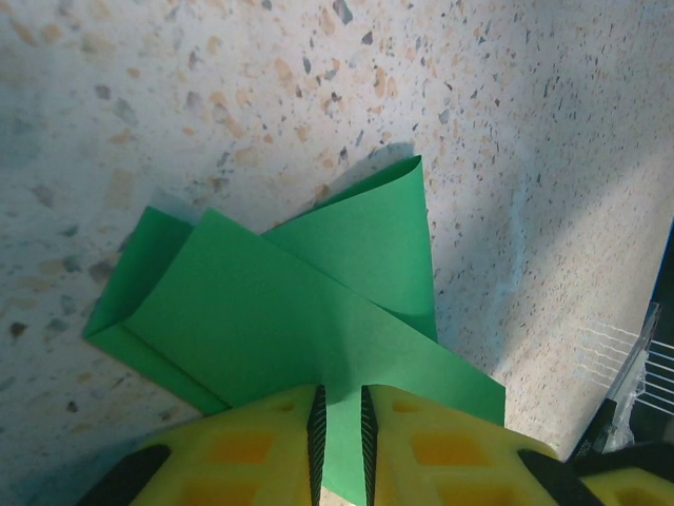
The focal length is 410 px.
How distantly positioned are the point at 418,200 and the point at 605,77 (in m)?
0.145

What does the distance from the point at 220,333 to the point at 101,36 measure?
4.7 centimetres

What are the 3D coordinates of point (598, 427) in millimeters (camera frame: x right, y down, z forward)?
(268, 179, 415)

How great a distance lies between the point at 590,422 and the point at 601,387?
0.125 ft

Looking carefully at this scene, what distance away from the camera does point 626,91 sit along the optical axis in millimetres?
205

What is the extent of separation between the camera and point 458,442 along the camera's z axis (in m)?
0.068

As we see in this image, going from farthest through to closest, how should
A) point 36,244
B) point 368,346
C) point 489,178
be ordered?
point 489,178, point 368,346, point 36,244

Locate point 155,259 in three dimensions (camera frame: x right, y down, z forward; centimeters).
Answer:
(-2.7, 0.1, 6.1)

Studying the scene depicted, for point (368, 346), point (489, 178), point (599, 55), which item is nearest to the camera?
point (368, 346)

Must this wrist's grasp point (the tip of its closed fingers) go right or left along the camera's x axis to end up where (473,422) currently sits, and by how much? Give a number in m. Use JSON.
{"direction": "right", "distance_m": 0.022}

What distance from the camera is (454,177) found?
0.369 feet

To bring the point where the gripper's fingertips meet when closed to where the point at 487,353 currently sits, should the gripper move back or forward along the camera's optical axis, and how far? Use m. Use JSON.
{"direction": "forward", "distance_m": 0.070}

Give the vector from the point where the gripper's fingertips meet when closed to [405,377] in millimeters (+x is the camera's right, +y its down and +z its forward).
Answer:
(17, -1, 14)

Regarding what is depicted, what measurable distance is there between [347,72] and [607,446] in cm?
51.9

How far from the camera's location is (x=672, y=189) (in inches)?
15.55

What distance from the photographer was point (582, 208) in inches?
8.06

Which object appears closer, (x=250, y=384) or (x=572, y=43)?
(x=250, y=384)

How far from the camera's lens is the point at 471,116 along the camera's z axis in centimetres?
11.1

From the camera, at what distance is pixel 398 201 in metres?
0.090

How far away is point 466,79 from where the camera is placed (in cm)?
10.5

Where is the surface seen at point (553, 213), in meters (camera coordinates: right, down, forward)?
(0.093, -0.017, 0.176)

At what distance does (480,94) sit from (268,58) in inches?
2.74

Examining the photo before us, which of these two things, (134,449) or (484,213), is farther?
(484,213)

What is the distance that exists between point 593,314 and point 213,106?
306mm

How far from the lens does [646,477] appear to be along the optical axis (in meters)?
0.105

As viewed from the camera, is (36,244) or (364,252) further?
(364,252)

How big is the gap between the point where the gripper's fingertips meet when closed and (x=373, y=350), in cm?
1.4
